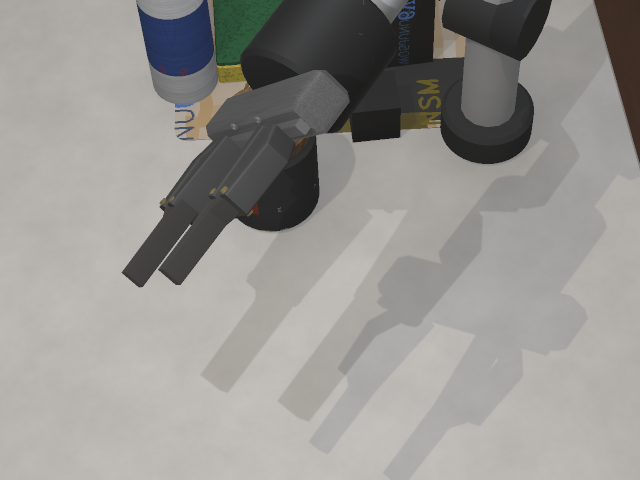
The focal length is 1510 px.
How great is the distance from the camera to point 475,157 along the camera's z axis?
1.303m

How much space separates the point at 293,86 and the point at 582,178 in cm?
52.0

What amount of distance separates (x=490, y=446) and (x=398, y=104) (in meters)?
0.313

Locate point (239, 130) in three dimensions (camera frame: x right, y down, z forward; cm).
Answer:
(-4.8, -6.5, 89.6)

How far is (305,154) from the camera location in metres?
1.213

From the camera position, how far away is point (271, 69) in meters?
0.878

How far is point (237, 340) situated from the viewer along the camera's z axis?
1.226 m

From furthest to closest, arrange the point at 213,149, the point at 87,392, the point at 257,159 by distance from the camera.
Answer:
the point at 87,392
the point at 213,149
the point at 257,159

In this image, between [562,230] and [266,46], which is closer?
[266,46]

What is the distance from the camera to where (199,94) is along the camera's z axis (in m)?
1.355

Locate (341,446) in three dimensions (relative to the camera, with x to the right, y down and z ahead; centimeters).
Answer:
(1.7, 16.1, 117.2)

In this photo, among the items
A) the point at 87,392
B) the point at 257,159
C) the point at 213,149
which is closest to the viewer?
the point at 257,159

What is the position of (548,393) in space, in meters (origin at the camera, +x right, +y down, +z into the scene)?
(0.181, 0.121, 1.190)

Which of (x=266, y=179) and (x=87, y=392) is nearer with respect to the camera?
(x=266, y=179)

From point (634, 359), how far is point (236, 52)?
445 millimetres

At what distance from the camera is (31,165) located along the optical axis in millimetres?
1331

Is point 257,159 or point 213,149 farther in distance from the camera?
point 213,149

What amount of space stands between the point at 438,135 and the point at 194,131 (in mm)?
217

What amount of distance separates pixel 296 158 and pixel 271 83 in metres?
0.316

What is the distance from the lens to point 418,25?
4.371 feet

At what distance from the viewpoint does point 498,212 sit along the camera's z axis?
1.286 m

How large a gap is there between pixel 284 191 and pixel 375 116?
125 millimetres

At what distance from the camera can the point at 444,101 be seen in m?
1.311
